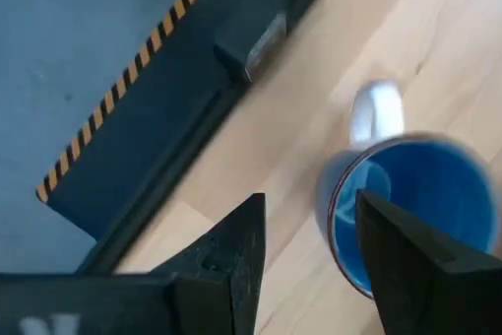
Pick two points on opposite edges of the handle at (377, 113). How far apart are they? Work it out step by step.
True size ≈ 2.9 cm
Edge pixels: (351, 113), (403, 113)
Size in the image = 403 - 351 = 52 px
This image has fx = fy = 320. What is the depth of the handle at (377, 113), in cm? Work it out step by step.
Distance = focal length × true size / size in the image = 320 × 2.9 / 52 = 17.8 cm
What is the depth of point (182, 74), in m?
0.247
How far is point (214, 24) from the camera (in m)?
0.246
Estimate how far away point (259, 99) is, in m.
0.252
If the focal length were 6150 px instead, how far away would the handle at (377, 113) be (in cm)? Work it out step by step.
Distance = focal length × true size / size in the image = 6150 × 2.9 / 52 = 343.0 cm
